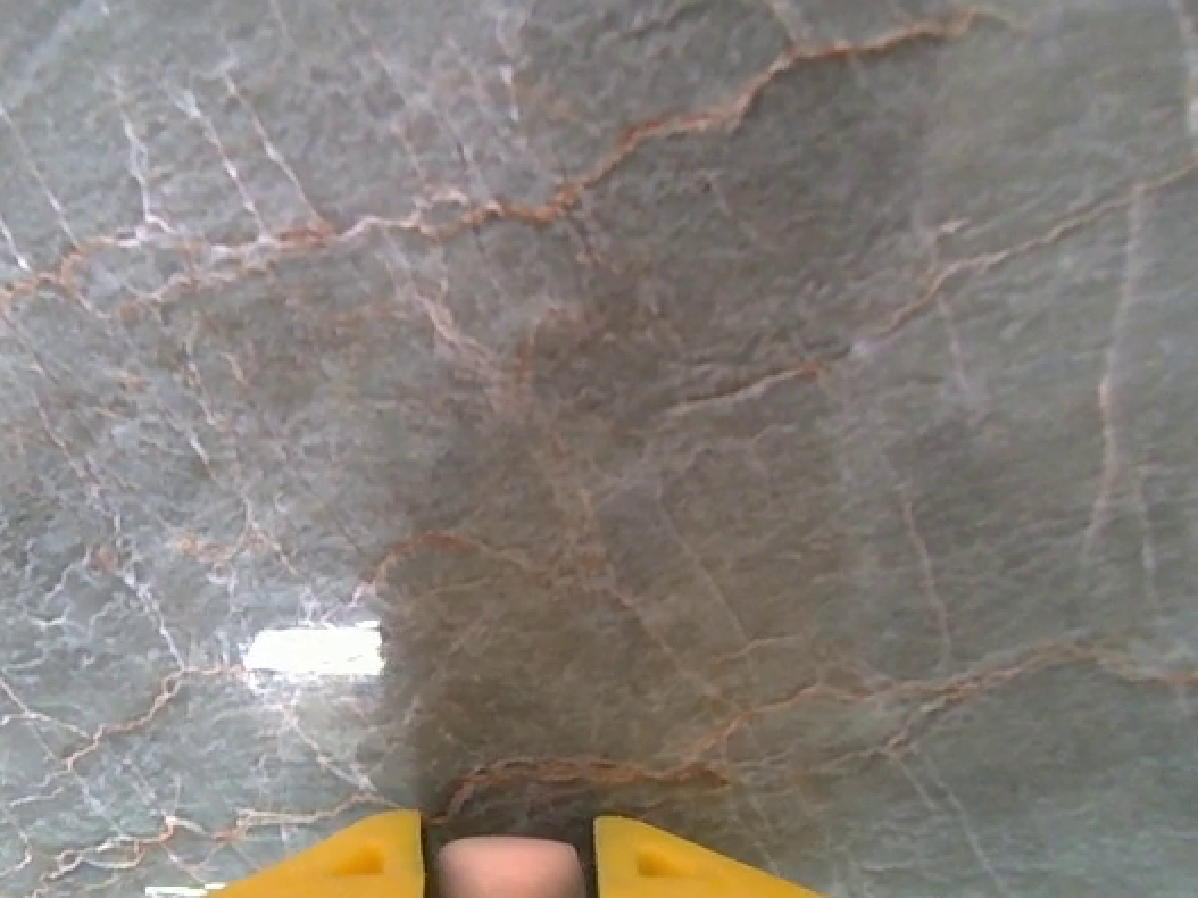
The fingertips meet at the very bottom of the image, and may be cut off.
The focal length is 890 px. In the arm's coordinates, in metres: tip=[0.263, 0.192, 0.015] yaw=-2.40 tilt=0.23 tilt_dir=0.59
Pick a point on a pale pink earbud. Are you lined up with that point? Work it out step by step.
Pale pink earbud: at (512, 892)
Where the gripper would land: (521, 861)
Gap right in the picture ≈ 0.000 m
Gap up in the picture ≈ 0.001 m
Picture right, in the arm's axes = (cos(yaw), sin(yaw)) = (cos(-2.40), sin(-2.40)) = (-0.737, -0.675)
Picture up, in the arm's axes = (-sin(yaw), cos(yaw)) = (0.675, -0.737)
Move = gap right × picture right + gap up × picture up = 0.000 × (-0.737, -0.675) + 0.001 × (0.675, -0.737) = (0.001, -0.001) m
Goal = tip + move = (0.263, 0.192) + (0.001, -0.001) = (0.264, 0.191) m
Distance to move = √(0.001² + (-0.001)²) = 0.001 m
Lined up (within 0.02 m)? 0.001 < 0.02, so yes
